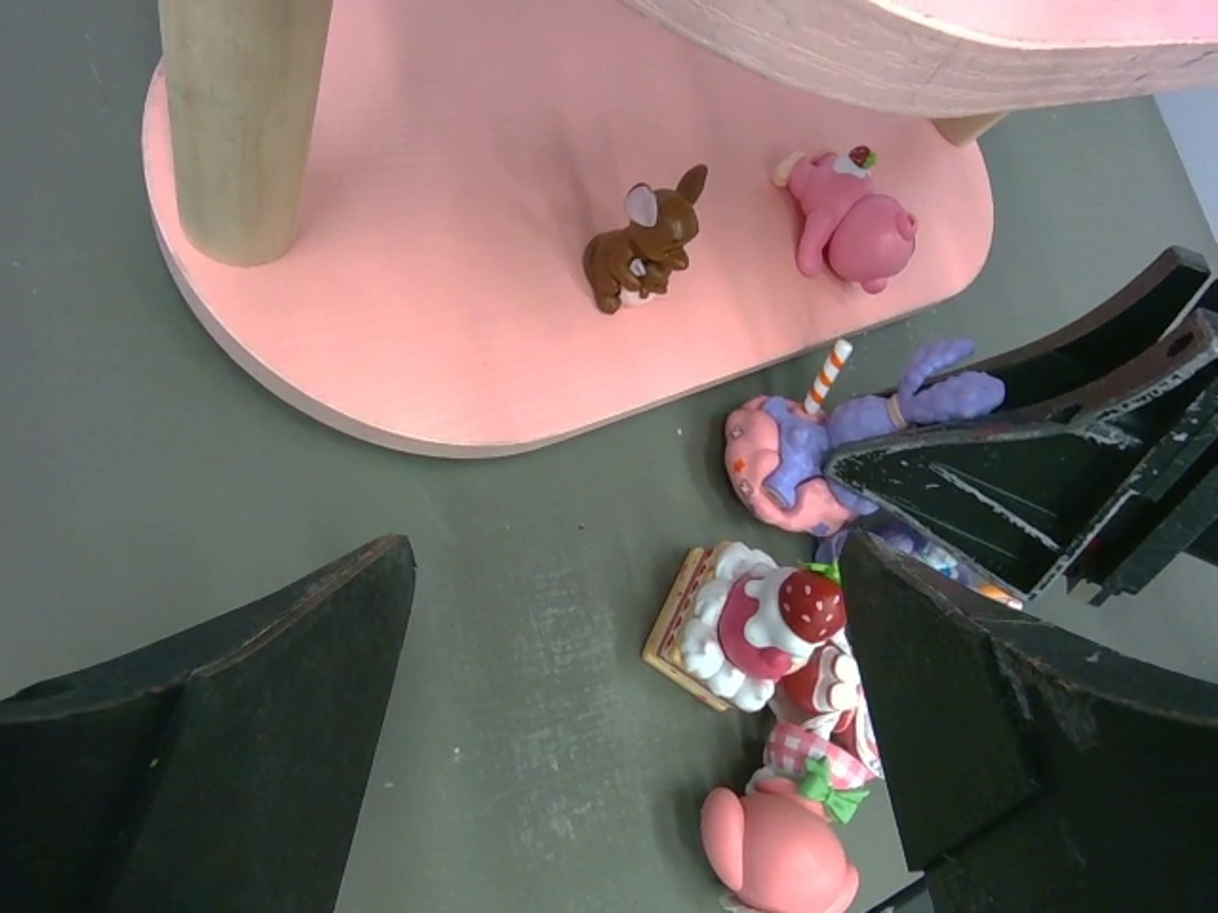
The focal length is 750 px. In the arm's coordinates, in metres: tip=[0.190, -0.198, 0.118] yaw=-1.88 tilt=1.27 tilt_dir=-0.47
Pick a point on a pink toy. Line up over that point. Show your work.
Pink toy: pixel (779, 853)
Going straight down, the gripper lands at: (470, 620)
Offset right in the picture ≈ 0.094 m
Offset up in the picture ≈ -0.068 m
Picture right, in the arm's axes = (cos(yaw), sin(yaw)) = (cos(-1.88), sin(-1.88)) = (-0.304, -0.953)
Picture up, in the arm's axes = (-sin(yaw), cos(yaw)) = (0.953, -0.304)
Move = offset right × picture right + offset up × picture up = 0.094 × (-0.304, -0.953) + (-0.068) × (0.953, -0.304) = (-0.093, -0.069) m
New position = tip + move = (0.190, -0.198) + (-0.093, -0.069) = (0.097, -0.267) m
Length of the move = √((-0.093)² + (-0.069)²) = 0.116 m
Lined up before moving (within 0.02 m)? 0.116 ≥ 0.02, so no
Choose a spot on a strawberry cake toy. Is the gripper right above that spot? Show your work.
Strawberry cake toy: pixel (752, 617)
Going straight down, the gripper lands at: (470, 620)
Offset right in the picture ≈ 0.073 m
Offset up in the picture ≈ 0.000 m
Picture right, in the arm's axes = (cos(yaw), sin(yaw)) = (cos(-1.88), sin(-1.88)) = (-0.304, -0.953)
Picture up, in the arm's axes = (-sin(yaw), cos(yaw)) = (0.953, -0.304)
Move = offset right × picture right + offset up × picture up = 0.073 × (-0.304, -0.953) + 0.000 × (0.953, -0.304) = (-0.022, -0.070) m
New position = tip + move = (0.190, -0.198) + (-0.022, -0.070) = (0.168, -0.268) m
Length of the move = √((-0.022)² + (-0.070)²) = 0.073 m
Lined up (within 0.02 m)? 0.073 ≥ 0.02, so no
